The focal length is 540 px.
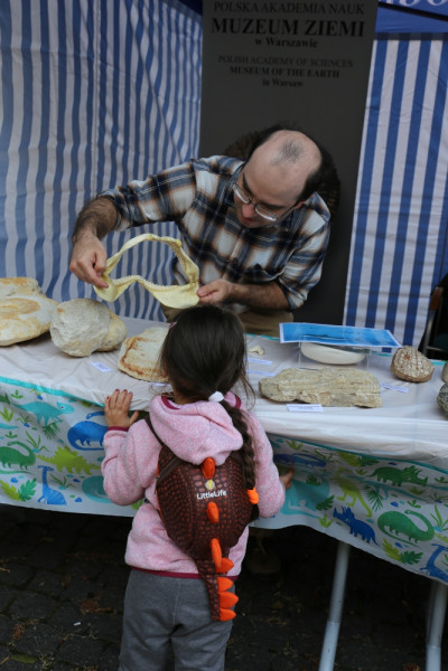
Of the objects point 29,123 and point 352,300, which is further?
point 352,300

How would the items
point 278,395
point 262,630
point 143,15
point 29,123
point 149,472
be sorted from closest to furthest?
point 149,472 → point 278,395 → point 262,630 → point 29,123 → point 143,15

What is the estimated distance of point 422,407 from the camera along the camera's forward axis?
144 centimetres

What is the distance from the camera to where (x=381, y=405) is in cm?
143

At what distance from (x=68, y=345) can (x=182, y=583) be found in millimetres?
789

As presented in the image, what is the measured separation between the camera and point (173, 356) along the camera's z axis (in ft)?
3.65

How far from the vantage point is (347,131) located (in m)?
2.62

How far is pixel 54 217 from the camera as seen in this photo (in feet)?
9.91

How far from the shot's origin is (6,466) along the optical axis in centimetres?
165

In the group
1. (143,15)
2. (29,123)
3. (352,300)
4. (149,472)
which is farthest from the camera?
(352,300)

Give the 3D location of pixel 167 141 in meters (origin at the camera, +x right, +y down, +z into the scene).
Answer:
(-0.41, -1.42, 3.95)

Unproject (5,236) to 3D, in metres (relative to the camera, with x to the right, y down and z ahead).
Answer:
(-1.09, -0.49, 2.68)

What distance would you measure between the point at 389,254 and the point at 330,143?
1409 mm

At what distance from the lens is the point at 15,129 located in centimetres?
265

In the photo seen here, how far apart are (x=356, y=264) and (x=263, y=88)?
1.63m

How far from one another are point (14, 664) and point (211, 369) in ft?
4.06

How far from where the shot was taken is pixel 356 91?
251 cm

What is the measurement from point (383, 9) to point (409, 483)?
10.1 feet

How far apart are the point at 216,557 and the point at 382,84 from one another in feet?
11.0

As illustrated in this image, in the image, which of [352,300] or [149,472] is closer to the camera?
[149,472]

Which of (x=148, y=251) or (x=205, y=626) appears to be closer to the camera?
(x=205, y=626)

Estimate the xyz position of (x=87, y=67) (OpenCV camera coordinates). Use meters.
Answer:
(-0.76, -1.50, 3.02)

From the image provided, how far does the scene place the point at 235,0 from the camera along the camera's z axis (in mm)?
2521
